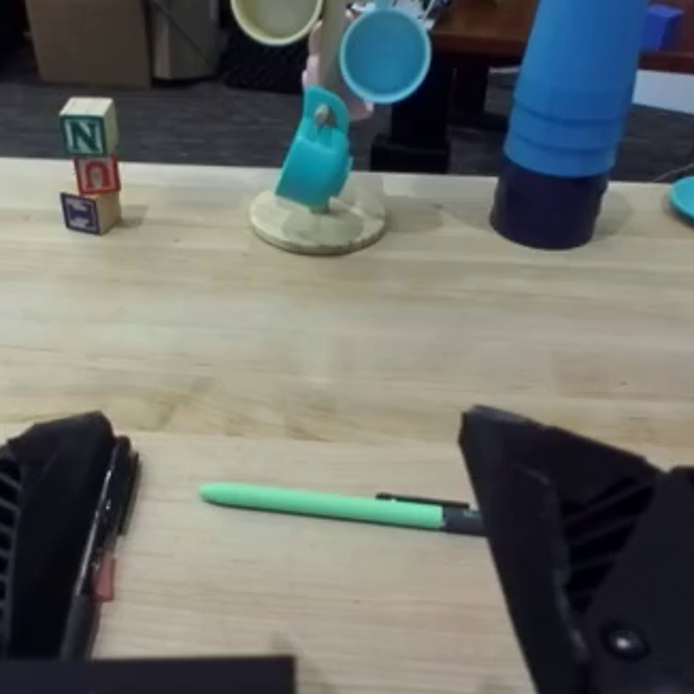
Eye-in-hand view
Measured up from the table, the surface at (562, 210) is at 29 millimeters.
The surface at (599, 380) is 0 millimeters above the table.
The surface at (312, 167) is 69 millimeters above the table.
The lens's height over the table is 287 millimeters.
